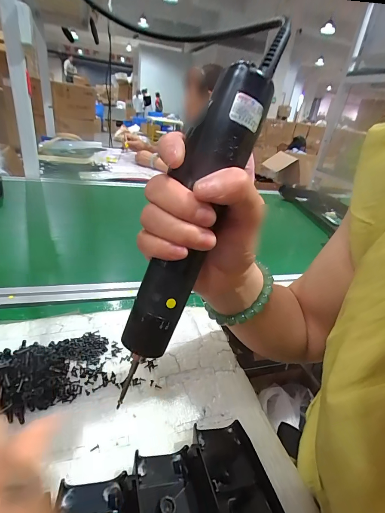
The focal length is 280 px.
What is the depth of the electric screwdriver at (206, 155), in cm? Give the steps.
Opposite edges: (284, 22), (117, 408)
Real size across the view ≈ 27.5 cm
Apparent size = √((284 − 117)² + (408 − 22)²) = 421 px
Distance from the camera = focal length × real size ÷ apparent size = 280 × 27.5 ÷ 421 = 18.3 cm
